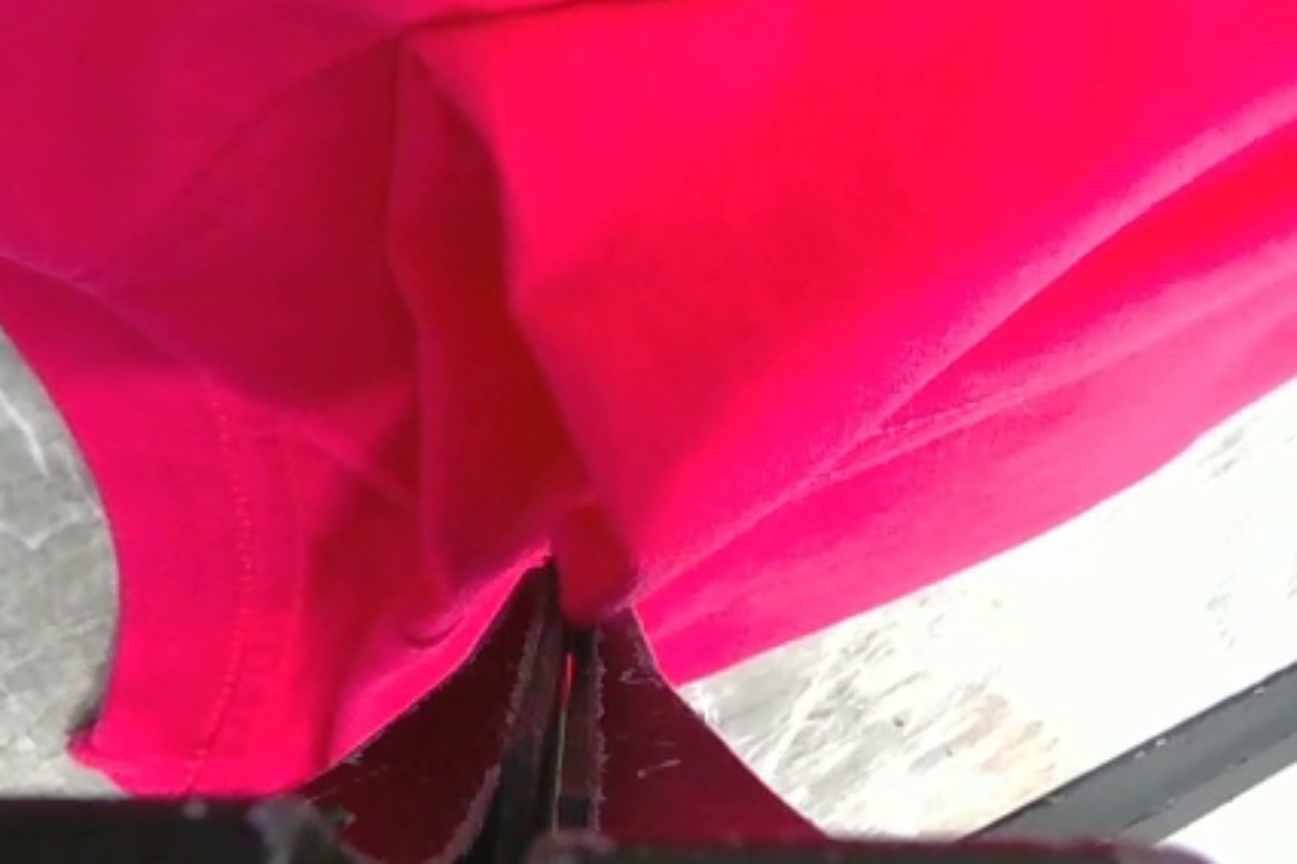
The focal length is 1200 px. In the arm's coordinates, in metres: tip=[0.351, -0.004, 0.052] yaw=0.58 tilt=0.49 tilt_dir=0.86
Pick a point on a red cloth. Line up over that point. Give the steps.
Red cloth: at (730, 169)
Going straight down, the gripper lands at: (471, 421)
Offset right in the image ≈ 0.028 m
Offset up in the image ≈ 0.045 m
Image right, in the arm's axes = (cos(yaw), sin(yaw)) = (cos(0.58), sin(0.58)) = (0.836, 0.548)
Image up, in the arm's axes = (-sin(yaw), cos(yaw)) = (-0.548, 0.836)
Move = offset right · image right + offset up · image up = 0.028 · (0.836, 0.548) + 0.045 · (-0.548, 0.836) = (-0.001, 0.053) m
Target = tip + move = (0.351, -0.004) + (-0.001, 0.053) = (0.350, 0.049) m
Distance to move = √((-0.001)² + 0.053²) = 0.053 m
Lined up before the move (within 0.02 m)? 0.053 ≥ 0.02, so no
